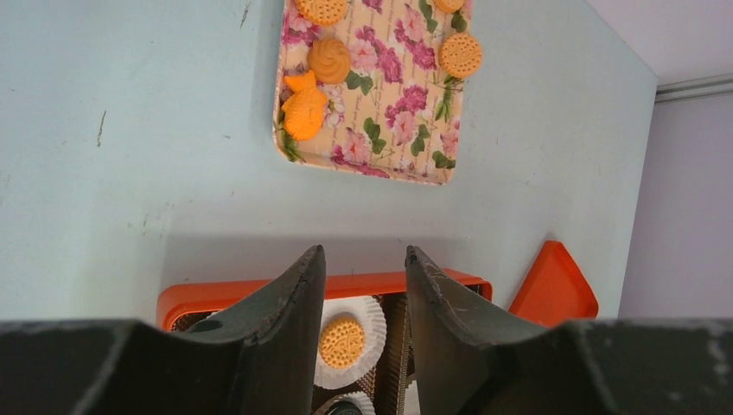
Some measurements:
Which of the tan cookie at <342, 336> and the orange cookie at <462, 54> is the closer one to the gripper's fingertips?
The tan cookie.
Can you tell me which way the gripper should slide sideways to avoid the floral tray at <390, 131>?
Left.
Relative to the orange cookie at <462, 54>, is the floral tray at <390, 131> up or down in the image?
Down.
